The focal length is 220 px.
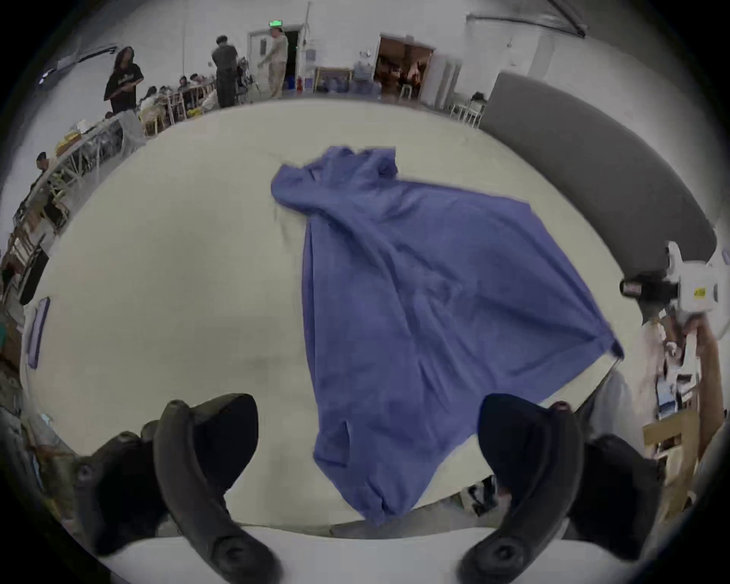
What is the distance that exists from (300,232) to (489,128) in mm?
1478

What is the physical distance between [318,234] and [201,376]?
0.656 feet

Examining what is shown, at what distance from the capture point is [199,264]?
0.692ft

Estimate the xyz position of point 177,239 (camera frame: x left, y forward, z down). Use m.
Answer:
(0.267, 0.226, -0.075)

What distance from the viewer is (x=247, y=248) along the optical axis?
0.762 feet

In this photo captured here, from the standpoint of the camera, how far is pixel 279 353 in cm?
17.8

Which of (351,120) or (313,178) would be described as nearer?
(313,178)

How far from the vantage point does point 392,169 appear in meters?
0.340

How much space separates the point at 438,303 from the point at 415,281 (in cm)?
3.5

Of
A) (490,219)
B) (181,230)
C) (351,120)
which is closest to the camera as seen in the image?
(181,230)

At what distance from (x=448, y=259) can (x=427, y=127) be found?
79.9 centimetres

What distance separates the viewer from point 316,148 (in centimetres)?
41.1

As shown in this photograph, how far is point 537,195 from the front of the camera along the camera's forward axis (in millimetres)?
523

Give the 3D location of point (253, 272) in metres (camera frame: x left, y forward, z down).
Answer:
(0.122, 0.216, -0.022)

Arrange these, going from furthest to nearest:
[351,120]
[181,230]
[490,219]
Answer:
[351,120] > [490,219] > [181,230]

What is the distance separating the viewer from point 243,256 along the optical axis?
0.225 meters

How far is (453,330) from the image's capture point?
21.1cm

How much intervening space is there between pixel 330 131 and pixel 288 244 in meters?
0.470

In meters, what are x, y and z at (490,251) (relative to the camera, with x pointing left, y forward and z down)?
(-0.180, 0.276, -0.060)

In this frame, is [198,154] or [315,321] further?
[198,154]

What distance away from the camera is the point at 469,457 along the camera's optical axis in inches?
5.89

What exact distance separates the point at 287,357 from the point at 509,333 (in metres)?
0.243
